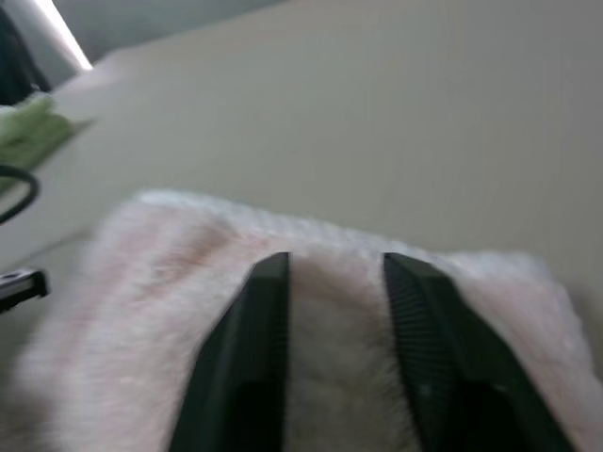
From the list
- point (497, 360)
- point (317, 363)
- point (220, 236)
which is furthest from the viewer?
point (220, 236)

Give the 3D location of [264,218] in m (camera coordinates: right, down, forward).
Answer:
(-0.011, -0.003, 0.129)

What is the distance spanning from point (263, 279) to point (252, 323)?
1.2 cm

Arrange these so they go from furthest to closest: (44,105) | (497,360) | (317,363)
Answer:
(44,105) → (317,363) → (497,360)

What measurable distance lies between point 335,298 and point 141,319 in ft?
0.181

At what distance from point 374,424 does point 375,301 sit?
30 mm

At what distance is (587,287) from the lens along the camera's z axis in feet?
0.331

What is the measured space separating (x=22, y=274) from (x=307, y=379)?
0.151 metres

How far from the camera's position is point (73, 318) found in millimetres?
120

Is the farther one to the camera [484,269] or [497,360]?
[484,269]

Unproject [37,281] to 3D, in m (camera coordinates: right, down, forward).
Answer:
(-0.117, 0.025, 0.167)

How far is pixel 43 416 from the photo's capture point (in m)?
0.103

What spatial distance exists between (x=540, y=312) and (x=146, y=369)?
98mm

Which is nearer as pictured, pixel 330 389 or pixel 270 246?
pixel 330 389

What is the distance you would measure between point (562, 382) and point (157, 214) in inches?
5.03

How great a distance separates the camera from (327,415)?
0.080 metres

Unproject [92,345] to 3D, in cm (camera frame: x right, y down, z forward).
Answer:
(-5.9, 3.4, 10.7)

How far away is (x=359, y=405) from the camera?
0.265 ft

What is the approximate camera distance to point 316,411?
8.1 cm

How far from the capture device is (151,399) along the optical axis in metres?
0.088

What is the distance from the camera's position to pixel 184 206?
13.6 centimetres

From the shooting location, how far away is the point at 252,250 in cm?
11.6
